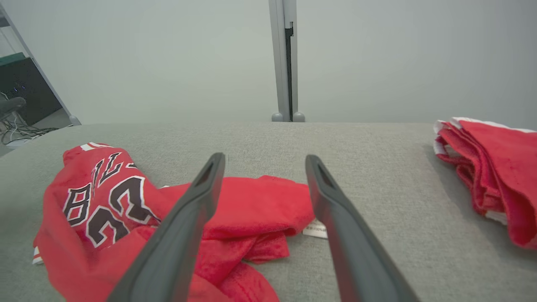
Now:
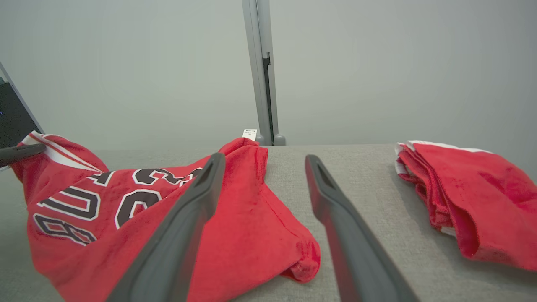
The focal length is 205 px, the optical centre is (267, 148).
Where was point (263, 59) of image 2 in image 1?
[286, 30]
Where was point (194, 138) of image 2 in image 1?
[211, 114]
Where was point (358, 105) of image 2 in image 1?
[386, 82]
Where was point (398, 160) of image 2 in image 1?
[438, 139]
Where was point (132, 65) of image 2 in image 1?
[148, 36]
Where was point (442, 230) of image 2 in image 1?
[487, 214]
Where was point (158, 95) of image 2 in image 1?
[175, 68]
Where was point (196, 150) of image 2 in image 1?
[216, 124]
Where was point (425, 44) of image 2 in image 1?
[468, 14]
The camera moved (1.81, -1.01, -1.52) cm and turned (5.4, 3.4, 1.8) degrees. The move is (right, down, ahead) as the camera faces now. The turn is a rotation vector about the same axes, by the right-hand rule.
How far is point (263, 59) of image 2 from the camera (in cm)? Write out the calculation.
Same point in image 1: (286, 30)
Lens distortion: small
With the camera's turn undone = (286, 30) rotated by (-5.4, -3.4, -1.8) degrees = (270, 54)
Disparity in x = 270 - 263 = 7 px, too small to triangulate
Estimated depth ≈ 58.1 cm
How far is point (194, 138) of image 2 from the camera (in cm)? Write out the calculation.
Same point in image 1: (211, 114)
Lens distortion: small
With the camera's turn undone = (211, 114) rotated by (-5.4, -3.4, -1.8) degrees = (198, 135)
Disparity in x = 198 - 194 = 4 px, too small to triangulate
Estimated depth ≈ 74.1 cm
